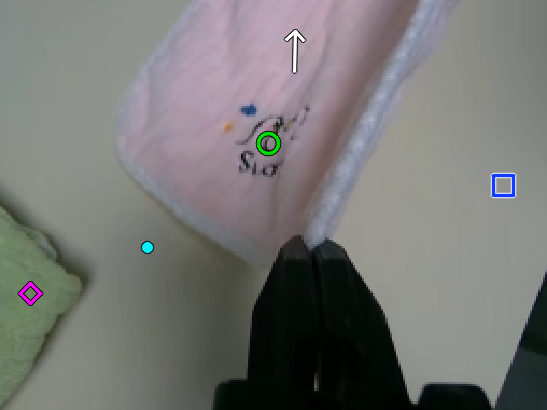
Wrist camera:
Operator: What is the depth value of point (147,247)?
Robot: Roughly 22.1 cm.
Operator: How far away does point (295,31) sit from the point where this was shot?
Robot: Roughly 20.6 cm.
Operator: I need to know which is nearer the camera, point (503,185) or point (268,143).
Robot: Point (268,143).
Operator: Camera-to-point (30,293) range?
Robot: Roughly 17.6 cm.
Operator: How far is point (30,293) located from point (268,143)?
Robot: Roughly 13.8 cm.
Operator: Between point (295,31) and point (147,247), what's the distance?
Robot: Roughly 15.3 cm.
